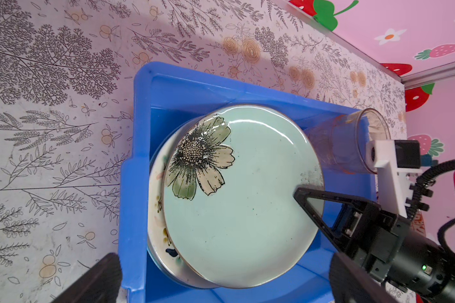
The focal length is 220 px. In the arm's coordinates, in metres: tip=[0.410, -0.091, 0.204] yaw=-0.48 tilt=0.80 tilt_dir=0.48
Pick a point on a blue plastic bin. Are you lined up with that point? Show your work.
Blue plastic bin: at (131, 180)
Spot straight below the gripper: (150, 216)
Gap right in the image ≈ -0.027 m
Gap up in the image ≈ 0.034 m
Image right, in the arm's axes = (cos(yaw), sin(yaw)) = (cos(-0.48), sin(-0.48)) = (0.887, -0.462)
Image up, in the arm's axes = (-sin(yaw), cos(yaw)) = (0.462, 0.887)
Move = gap right × image right + gap up × image up = -0.027 × (0.887, -0.462) + 0.034 × (0.462, 0.887) = (-0.008, 0.043) m
New position = tip + move = (0.410, -0.091) + (-0.008, 0.043) = (0.402, -0.048) m
Length of the move = √((-0.008)² + 0.043²) = 0.044 m
Lined up (within 0.02 m)? 0.044 ≥ 0.02, so no
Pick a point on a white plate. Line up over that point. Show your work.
White plate: at (156, 203)
Spot straight below the gripper: (150, 216)
Gap right in the image ≈ 0.005 m
Gap up in the image ≈ 0.012 m
Image right, in the arm's axes = (cos(yaw), sin(yaw)) = (cos(-0.48), sin(-0.48)) = (0.887, -0.462)
Image up, in the arm's axes = (-sin(yaw), cos(yaw)) = (0.462, 0.887)
Move = gap right × image right + gap up × image up = 0.005 × (0.887, -0.462) + 0.012 × (0.462, 0.887) = (0.010, 0.008) m
New position = tip + move = (0.410, -0.091) + (0.010, 0.008) = (0.420, -0.083) m
Length of the move = √(0.010² + 0.008²) = 0.013 m
Already lined up (within 0.02 m)? 0.013 < 0.02, so yes
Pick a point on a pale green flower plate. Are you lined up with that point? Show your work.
Pale green flower plate: at (242, 206)
Spot straight below the gripper: (150, 216)
Gap right in the image ≈ 0.109 m
Gap up in the image ≈ 0.003 m
Image right, in the arm's axes = (cos(yaw), sin(yaw)) = (cos(-0.48), sin(-0.48)) = (0.887, -0.462)
Image up, in the arm's axes = (-sin(yaw), cos(yaw)) = (0.462, 0.887)
Move = gap right × image right + gap up × image up = 0.109 × (0.887, -0.462) + 0.003 × (0.462, 0.887) = (0.098, -0.048) m
New position = tip + move = (0.410, -0.091) + (0.098, -0.048) = (0.508, -0.139) m
Length of the move = √(0.098² + (-0.048)²) = 0.109 m
Lined up (within 0.02 m)? 0.109 ≥ 0.02, so no
